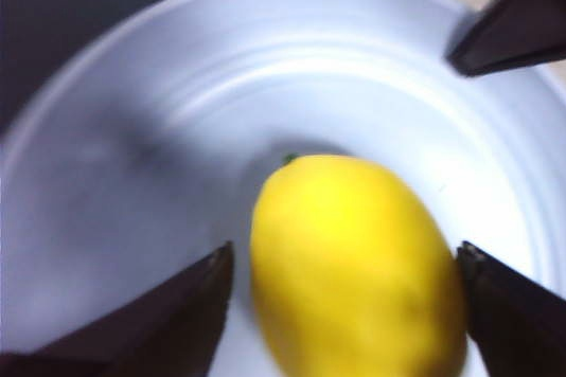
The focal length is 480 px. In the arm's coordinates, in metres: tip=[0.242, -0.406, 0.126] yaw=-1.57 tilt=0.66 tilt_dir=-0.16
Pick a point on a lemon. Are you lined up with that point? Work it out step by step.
Lemon: at (355, 282)
Where the gripper would land, going straight down: (351, 277)
Gap right in the picture ≈ -0.002 m
Gap up in the picture ≈ -0.002 m
Picture right, in the arm's axes = (cos(yaw), sin(yaw)) = (cos(-1.57), sin(-1.57)) = (0.001, -1.000)
Picture up, in the arm's axes = (-sin(yaw), cos(yaw)) = (1.000, 0.001)
Move = gap right × picture right + gap up × picture up = -0.002 × (0.001, -1.000) + (-0.002) × (1.000, 0.001) = (-0.002, 0.002) m
New position = tip + move = (0.242, -0.406) + (-0.002, 0.002) = (0.240, -0.404) m
Length of the move = √((-0.002)² + 0.002²) = 0.003 m
Lined up (within 0.02 m)? 0.003 < 0.02, so yes
